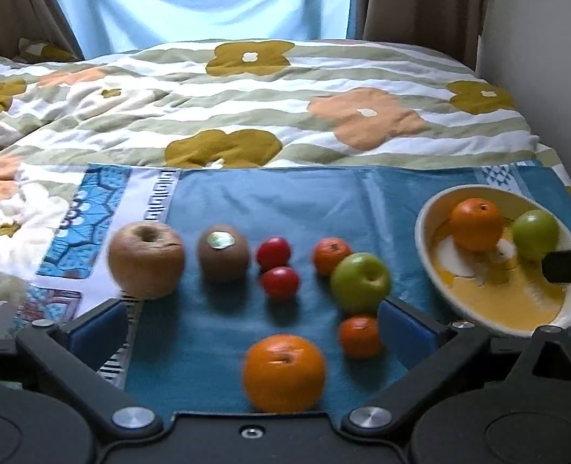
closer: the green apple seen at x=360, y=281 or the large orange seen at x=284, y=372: the large orange
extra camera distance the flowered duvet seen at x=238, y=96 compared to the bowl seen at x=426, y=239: 0.63 meters
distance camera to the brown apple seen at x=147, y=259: 0.32 meters
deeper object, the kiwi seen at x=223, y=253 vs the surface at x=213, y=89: the surface at x=213, y=89
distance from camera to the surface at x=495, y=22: 1.20 meters
